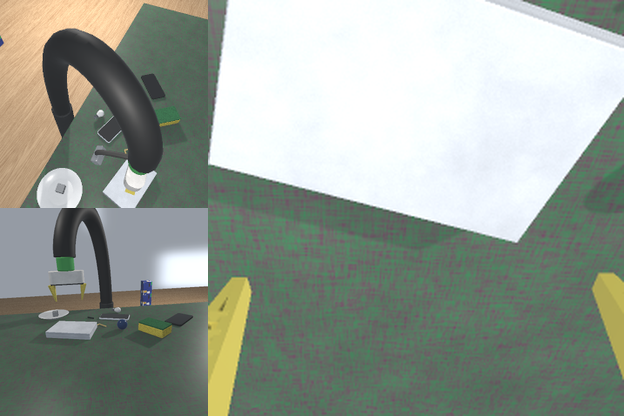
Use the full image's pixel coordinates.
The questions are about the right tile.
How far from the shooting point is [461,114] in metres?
0.21

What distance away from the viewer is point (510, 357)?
393 mm

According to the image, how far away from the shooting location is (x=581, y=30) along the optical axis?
19.9 centimetres

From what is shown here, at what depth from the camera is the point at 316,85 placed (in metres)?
0.20

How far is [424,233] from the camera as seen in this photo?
0.30 meters

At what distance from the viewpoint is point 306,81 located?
0.646 ft

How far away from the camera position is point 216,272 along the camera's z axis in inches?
12.27

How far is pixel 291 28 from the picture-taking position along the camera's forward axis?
18.1 cm

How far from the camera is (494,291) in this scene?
13.27 inches

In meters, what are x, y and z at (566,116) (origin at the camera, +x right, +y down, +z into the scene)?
(0.068, -0.042, 0.217)
